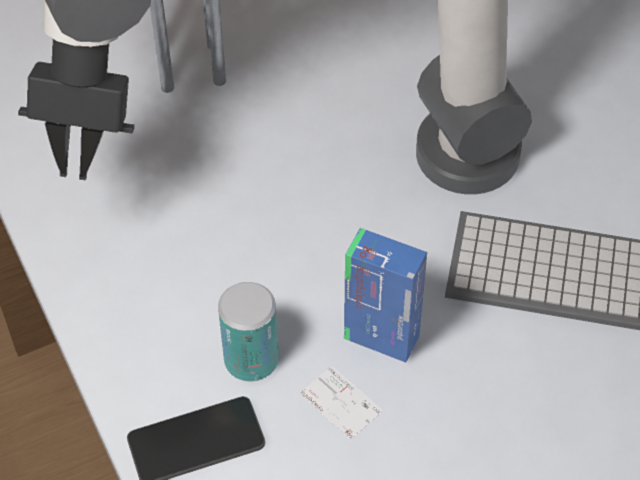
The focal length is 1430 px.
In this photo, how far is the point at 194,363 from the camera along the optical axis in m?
1.716

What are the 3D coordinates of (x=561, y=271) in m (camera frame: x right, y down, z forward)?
(0.300, 0.039, 1.771)

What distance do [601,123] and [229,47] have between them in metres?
0.530

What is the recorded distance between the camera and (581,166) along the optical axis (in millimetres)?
1891

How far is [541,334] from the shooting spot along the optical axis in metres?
1.737

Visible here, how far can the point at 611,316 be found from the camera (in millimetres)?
1736

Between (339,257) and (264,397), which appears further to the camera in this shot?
(339,257)

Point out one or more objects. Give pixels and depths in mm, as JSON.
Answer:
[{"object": "box", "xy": [383, 294], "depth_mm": 1620}, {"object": "keyboard", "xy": [546, 270], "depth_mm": 1772}]

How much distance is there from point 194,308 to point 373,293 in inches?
10.07

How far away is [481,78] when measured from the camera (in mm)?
1717

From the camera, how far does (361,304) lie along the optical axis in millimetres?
1656

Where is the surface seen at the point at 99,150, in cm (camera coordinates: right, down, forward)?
(-29.5, -12.0, 191.2)

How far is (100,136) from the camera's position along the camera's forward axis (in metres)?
1.554

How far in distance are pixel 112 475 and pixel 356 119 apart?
3.437 ft

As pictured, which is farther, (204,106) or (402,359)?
(204,106)

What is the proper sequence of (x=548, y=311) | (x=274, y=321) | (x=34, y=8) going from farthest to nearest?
(x=34, y=8), (x=548, y=311), (x=274, y=321)

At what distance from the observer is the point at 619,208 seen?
1850 mm

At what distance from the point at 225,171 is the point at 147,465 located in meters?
0.442
